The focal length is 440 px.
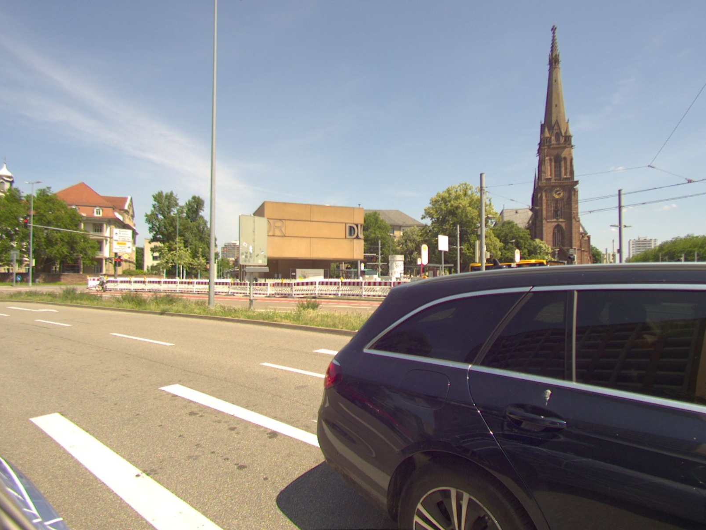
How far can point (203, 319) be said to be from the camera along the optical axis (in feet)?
45.5

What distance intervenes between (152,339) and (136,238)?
4126 cm

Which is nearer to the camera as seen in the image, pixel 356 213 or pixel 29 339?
pixel 29 339

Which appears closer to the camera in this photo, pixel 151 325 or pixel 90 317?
pixel 151 325

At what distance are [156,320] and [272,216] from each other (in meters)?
24.2

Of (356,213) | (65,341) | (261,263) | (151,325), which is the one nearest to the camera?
(65,341)

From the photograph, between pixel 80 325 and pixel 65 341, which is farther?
pixel 80 325

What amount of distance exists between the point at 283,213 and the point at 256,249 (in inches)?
931

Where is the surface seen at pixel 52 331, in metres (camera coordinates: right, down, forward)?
(-8.11, 1.73, 12.09)

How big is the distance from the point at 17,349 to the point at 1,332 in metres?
3.91

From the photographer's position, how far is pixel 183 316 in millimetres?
14742

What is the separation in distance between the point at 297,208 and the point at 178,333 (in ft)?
92.8

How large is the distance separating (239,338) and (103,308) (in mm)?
12103

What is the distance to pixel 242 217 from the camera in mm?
14580

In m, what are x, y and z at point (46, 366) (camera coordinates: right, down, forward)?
(-5.01, 1.60, 7.33)

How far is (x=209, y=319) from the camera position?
13695 millimetres

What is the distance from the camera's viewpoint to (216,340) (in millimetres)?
9762

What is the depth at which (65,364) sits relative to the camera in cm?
745

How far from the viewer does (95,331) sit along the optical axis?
11.8 metres

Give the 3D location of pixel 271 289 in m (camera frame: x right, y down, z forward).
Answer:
(-6.03, 1.74, 32.18)

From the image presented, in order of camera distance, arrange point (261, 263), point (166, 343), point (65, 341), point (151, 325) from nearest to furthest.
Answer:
point (166, 343)
point (65, 341)
point (151, 325)
point (261, 263)

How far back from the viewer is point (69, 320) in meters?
14.9

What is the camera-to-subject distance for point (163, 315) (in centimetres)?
1553
